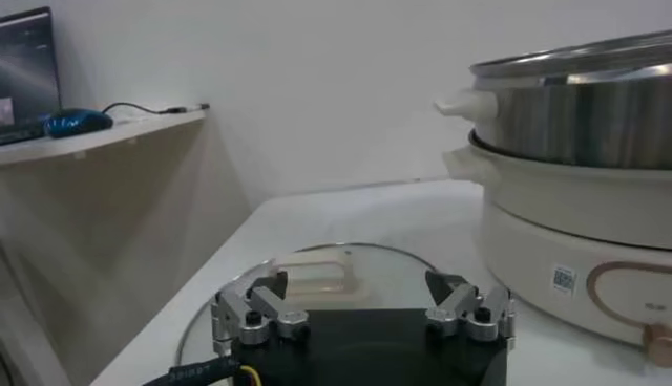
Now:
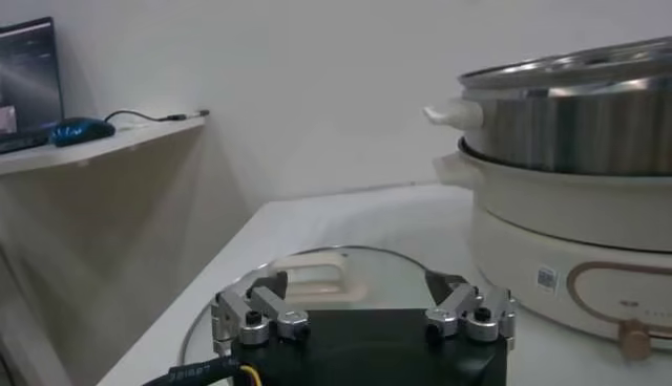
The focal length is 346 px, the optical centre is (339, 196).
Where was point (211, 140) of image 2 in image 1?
[212, 133]
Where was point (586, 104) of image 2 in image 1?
[613, 91]
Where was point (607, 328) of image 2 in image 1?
[630, 333]
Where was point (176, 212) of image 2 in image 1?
[176, 208]
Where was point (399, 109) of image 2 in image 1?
[404, 104]
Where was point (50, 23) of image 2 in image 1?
[48, 13]
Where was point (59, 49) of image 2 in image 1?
[57, 41]
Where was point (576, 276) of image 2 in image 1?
[597, 277]
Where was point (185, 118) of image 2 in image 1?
[185, 111]
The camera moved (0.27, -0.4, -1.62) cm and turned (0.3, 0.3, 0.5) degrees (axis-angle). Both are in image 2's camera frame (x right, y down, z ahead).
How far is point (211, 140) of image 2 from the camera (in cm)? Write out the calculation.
Match in image 1: (212, 133)
Lens distortion: small
Without the rotation = (212, 133) rotated by (-0.3, -0.3, -0.5) degrees = (210, 136)
Disparity in y = 136 - 140 = -4 px, too small to triangulate
Depth by eye ≈ 75.8 cm
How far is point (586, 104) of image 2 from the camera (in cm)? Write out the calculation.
Match in image 1: (613, 91)
Lens distortion: small
Without the rotation = (613, 91) rotated by (-0.3, -0.3, -0.5) degrees = (609, 91)
Disparity in x = 609 - 586 = 23 px
Pixels from centre = 609 - 339 = 270 px
Depth = (focal length · move right - pixels from centre · move ahead) / disparity = (346 · 0.27 - 270 · (-1.62)) / 23 = (93.42 - (-437.4)) / 23 = 530.82 / 23 = 23.1 cm
